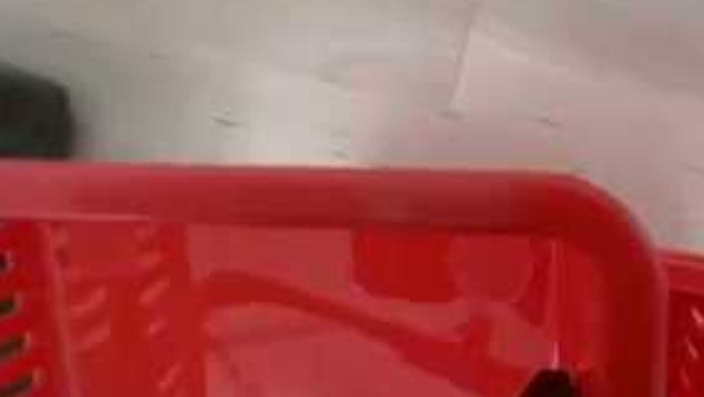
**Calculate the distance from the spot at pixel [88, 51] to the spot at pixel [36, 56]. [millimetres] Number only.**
16

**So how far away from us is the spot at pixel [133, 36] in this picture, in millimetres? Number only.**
225

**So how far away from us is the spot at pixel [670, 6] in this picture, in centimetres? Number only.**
17.1

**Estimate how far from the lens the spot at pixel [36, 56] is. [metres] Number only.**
0.238

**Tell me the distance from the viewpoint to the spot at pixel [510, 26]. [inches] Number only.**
7.3

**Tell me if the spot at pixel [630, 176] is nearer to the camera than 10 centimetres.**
No.

